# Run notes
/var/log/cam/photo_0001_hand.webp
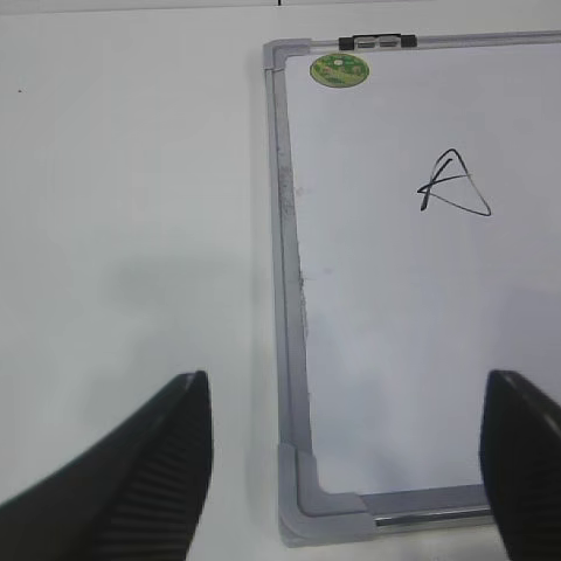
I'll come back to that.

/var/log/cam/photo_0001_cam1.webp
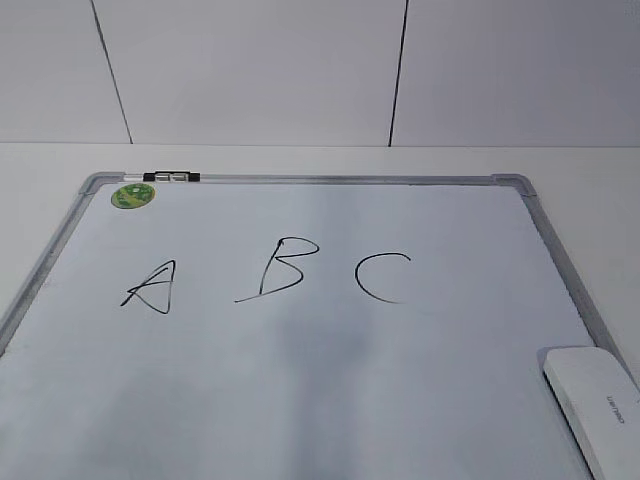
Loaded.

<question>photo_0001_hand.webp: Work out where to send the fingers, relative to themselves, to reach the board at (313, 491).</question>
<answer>1 in to the left / 5 in down / 4 in forward</answer>
